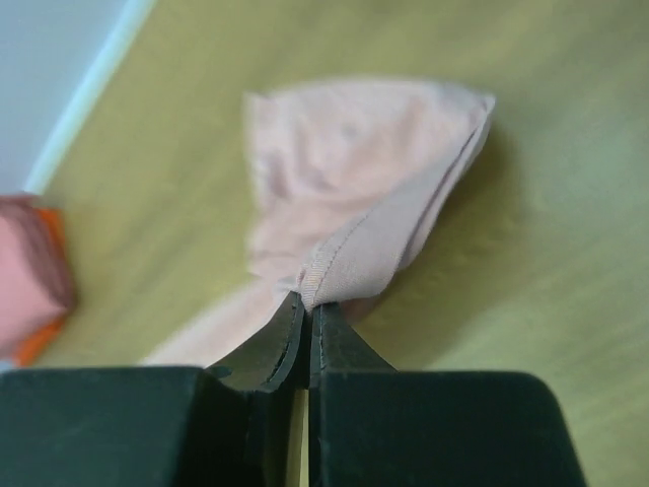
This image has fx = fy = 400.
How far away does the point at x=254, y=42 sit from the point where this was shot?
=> 43.2 centimeters
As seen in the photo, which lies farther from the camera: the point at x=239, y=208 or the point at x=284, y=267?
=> the point at x=239, y=208
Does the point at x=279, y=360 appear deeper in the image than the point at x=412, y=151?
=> no
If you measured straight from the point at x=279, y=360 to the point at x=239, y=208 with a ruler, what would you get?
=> 37.0 centimeters
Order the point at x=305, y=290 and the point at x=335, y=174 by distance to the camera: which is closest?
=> the point at x=305, y=290
